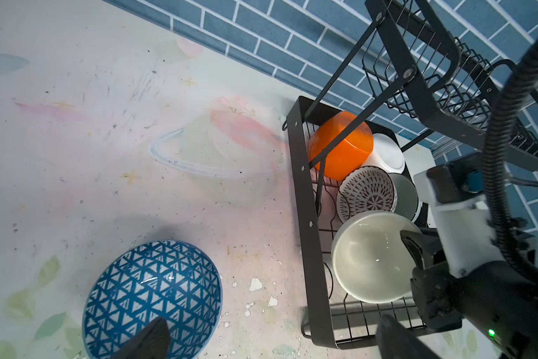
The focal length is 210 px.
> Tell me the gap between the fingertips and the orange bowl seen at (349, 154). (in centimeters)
34.2
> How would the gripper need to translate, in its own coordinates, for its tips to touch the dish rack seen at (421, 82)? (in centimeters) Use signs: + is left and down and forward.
(-14.0, -8.8, +16.0)
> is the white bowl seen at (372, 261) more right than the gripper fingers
Yep.
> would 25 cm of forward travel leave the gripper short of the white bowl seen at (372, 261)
Nope.
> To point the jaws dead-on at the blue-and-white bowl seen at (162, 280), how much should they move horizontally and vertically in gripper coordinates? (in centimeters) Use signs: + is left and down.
(+12.9, +10.5)
